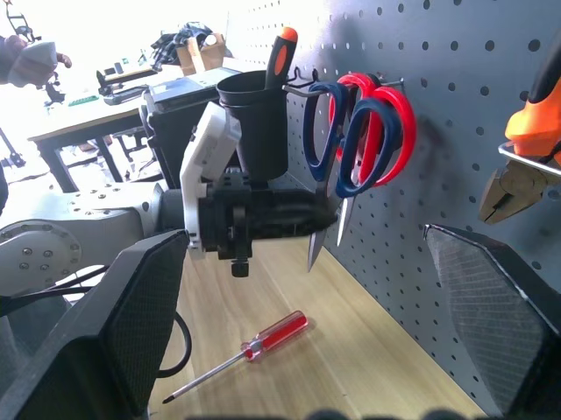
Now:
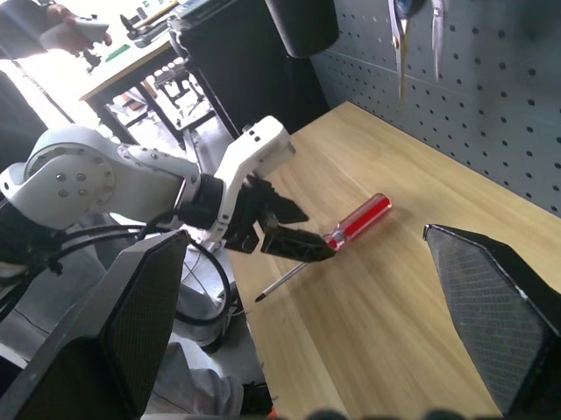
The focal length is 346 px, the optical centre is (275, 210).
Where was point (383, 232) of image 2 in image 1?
[296, 349]
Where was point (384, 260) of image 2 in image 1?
[292, 378]
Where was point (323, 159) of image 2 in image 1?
[257, 263]
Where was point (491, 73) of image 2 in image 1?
[395, 238]
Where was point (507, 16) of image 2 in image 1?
[407, 205]
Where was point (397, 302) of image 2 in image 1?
out of view
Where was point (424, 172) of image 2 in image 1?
[341, 297]
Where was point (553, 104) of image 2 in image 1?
[434, 276]
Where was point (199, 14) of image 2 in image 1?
[173, 101]
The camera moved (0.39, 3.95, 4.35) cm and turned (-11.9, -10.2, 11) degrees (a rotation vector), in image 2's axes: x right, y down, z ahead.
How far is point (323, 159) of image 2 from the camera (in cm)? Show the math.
Same point in image 1: (257, 263)
Lens distortion: small
Corrected for the turn = (257, 263) rotated by (11.9, 10.2, -11) degrees = (322, 188)
Parallax in y = 188 - 159 = 29 px
Pixels from centre = 188 - 210 = -22 px
Depth = (focal length · move down - pixels from centre · move ahead) / parallax = (346 · 3.95 - (-22) · 4.35) / 29 = (1366.7 - (-95.7)) / 29 = 1462.4 / 29 = 50.4 cm
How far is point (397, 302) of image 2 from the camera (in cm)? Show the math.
Same point in image 1: out of view, so can't triangulate
Depth ≈ 30.3 cm
